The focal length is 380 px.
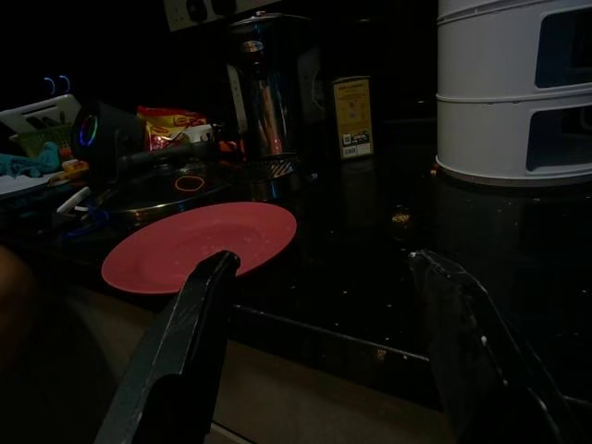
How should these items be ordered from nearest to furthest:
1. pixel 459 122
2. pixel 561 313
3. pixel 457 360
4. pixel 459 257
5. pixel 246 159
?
1. pixel 457 360
2. pixel 561 313
3. pixel 459 257
4. pixel 459 122
5. pixel 246 159

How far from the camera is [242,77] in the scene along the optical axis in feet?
1.954

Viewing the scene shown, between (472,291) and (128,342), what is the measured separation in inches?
21.78

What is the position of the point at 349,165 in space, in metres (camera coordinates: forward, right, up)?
(0.675, 0.091, 0.098)

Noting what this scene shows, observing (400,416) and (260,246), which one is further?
(260,246)

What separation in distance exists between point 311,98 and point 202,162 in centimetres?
24.6

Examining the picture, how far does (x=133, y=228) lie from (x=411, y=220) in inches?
15.20

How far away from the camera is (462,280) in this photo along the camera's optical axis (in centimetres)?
8.6

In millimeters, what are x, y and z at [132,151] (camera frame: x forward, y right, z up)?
(813, -359, 148)

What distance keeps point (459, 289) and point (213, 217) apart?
0.444 metres

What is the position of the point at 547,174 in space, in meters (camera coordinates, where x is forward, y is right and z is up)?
(0.454, 0.302, 0.055)

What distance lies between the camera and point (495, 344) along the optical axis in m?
0.070

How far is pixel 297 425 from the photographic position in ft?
1.273

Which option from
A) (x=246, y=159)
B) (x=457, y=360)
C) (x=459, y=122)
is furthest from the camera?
(x=246, y=159)

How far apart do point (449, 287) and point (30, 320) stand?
0.600m

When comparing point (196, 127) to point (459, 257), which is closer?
point (459, 257)

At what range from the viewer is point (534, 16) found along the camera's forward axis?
396mm

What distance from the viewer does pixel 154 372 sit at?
0.065 metres

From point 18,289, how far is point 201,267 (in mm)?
524

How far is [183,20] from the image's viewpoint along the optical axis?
886 mm

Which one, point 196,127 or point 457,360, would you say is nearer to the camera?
point 457,360

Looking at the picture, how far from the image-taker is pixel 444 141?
21.28 inches

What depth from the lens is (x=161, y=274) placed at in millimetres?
383
